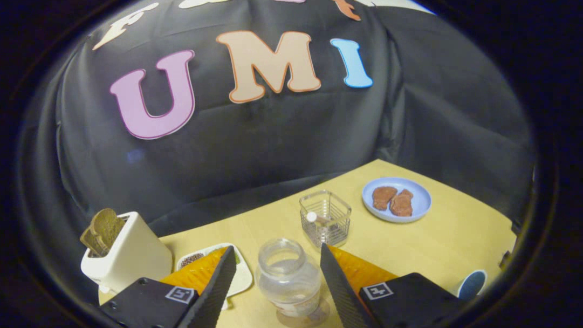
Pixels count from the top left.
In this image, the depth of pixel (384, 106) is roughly 78.7 cm.
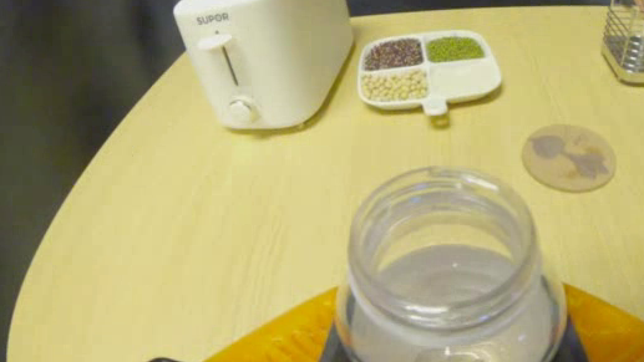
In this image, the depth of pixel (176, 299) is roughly 30.6 cm.
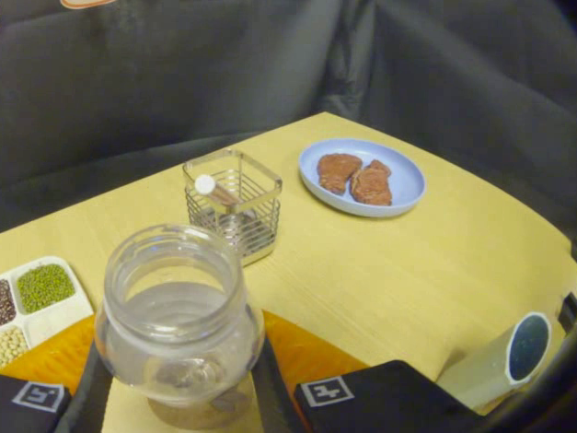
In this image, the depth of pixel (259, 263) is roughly 32.0 cm.
